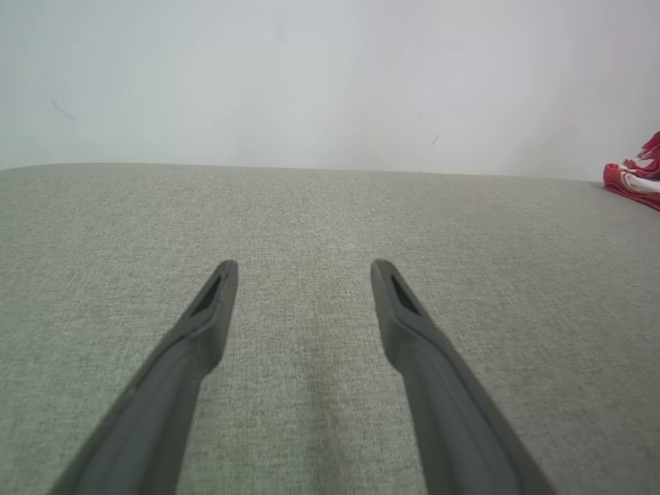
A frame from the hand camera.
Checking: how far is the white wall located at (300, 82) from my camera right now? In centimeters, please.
45.4 centimeters
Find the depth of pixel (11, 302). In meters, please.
0.157 meters
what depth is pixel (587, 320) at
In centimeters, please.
20.4 centimeters
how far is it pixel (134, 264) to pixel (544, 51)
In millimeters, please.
612 millimeters
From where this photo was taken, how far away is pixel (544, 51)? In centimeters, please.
50.3 centimeters
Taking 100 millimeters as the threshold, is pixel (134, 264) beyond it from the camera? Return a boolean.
true
